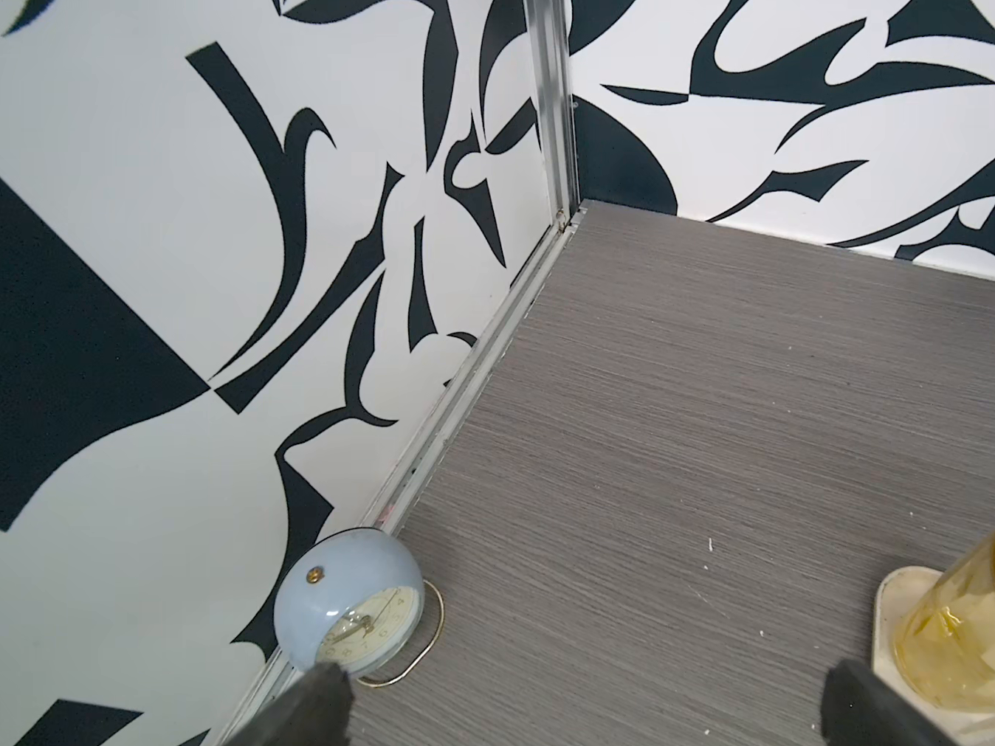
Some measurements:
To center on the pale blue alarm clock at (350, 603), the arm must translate left.
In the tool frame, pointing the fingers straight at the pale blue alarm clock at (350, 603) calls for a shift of 132 mm left and 137 mm down.
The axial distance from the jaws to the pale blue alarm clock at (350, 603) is 153 mm.
